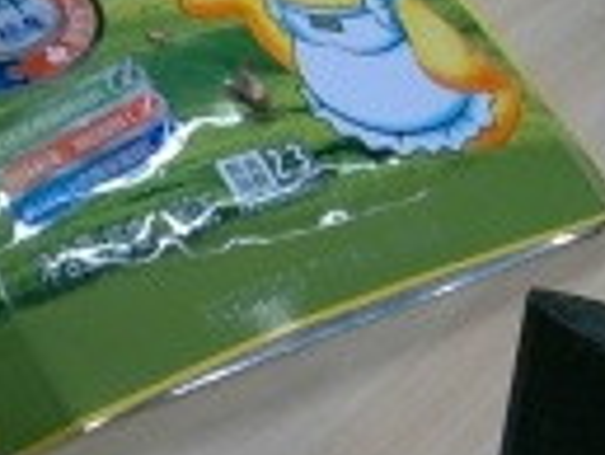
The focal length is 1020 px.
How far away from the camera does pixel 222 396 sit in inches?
6.82

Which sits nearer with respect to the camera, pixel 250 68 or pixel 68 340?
pixel 68 340

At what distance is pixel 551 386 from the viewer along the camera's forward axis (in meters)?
0.10

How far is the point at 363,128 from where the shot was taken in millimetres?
195

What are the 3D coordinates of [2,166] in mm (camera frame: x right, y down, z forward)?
(-50, -10, 165)

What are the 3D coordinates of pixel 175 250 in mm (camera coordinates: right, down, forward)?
(-21, 4, 166)

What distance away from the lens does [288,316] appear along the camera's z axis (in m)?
0.17

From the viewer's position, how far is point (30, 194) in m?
0.16

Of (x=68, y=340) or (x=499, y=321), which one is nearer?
(x=68, y=340)

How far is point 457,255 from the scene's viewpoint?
7.57 inches

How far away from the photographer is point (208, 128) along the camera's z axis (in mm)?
180

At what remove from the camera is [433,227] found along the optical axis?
192 mm

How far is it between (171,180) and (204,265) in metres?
0.02

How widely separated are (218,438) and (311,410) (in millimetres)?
19

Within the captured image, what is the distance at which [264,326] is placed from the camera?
0.549 feet

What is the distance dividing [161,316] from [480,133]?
0.263 ft

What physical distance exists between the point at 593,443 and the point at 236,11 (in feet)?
0.42

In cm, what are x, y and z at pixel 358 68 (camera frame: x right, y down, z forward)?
(1.0, -3.0, 20.5)

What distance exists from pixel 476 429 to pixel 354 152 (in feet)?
0.17

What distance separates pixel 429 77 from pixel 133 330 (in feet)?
0.29
